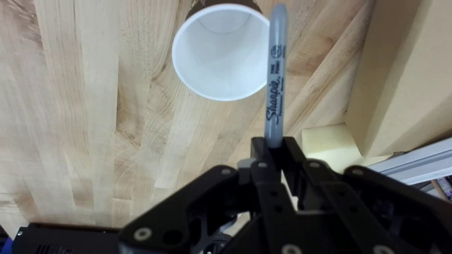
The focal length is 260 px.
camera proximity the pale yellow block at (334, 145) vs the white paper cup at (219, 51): The white paper cup.
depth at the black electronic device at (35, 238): 70 cm.
